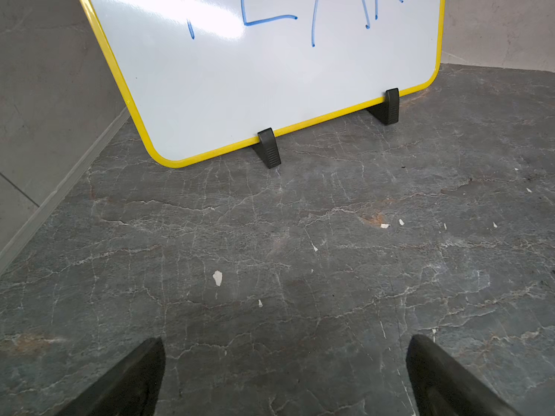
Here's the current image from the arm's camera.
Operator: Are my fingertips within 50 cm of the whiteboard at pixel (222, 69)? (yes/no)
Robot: Yes.
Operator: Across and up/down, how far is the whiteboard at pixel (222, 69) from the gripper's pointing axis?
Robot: Left 4.8 cm, then up 9.4 cm.
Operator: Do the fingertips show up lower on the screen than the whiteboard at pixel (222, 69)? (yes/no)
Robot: Yes.
